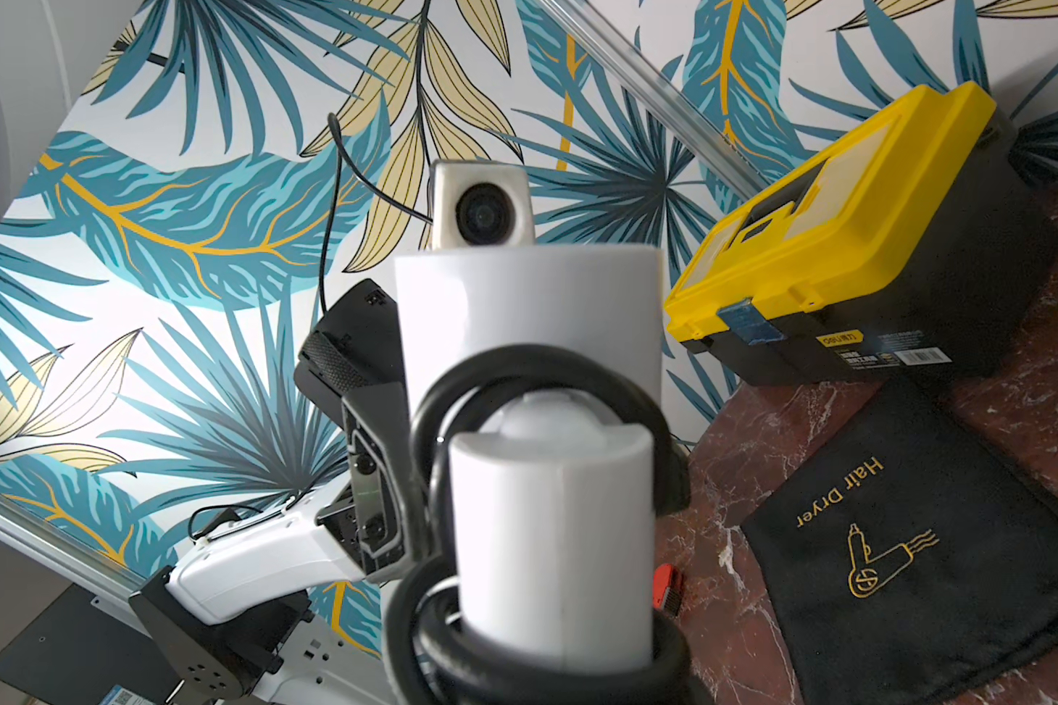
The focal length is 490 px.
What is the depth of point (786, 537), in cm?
47.4
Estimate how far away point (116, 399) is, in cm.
68.5
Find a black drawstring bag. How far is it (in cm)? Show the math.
Position in the image: (934, 571)
Endpoints: (870, 401), (1001, 673)
Size in the image = sqrt((1001 - 870)^2 + (673 - 401)^2) = 302 px
True size ≈ 23.0 cm
Distance from the camera = focal length * true size / size in the image = 490 * 23.0 / 302 = 37.3 cm
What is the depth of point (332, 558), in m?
0.329
